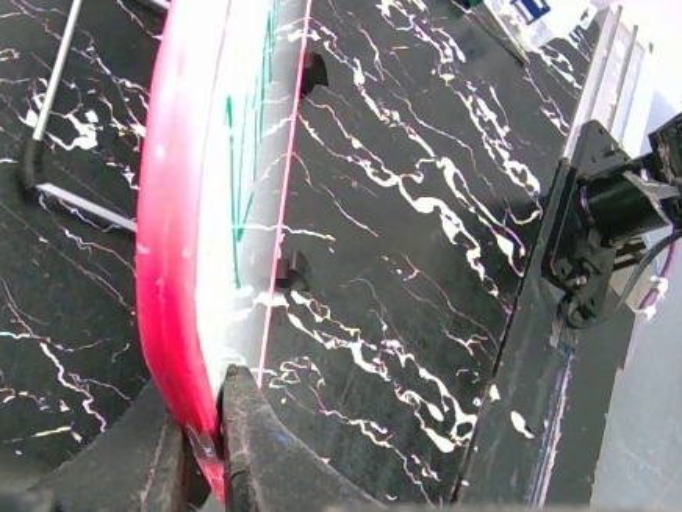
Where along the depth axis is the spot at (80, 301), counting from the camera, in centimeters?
The depth is 31.9 centimeters.
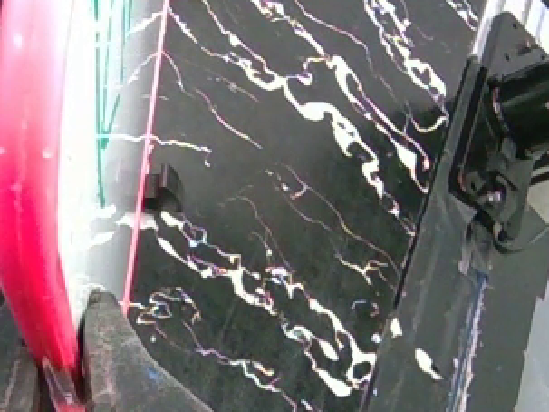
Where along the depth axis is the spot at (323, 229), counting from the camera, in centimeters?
The depth is 48.9 centimeters.
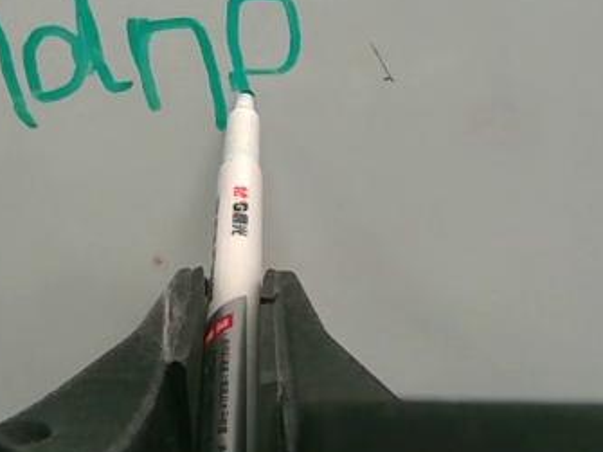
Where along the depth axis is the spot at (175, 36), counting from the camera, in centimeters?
The depth is 18.7 centimeters.
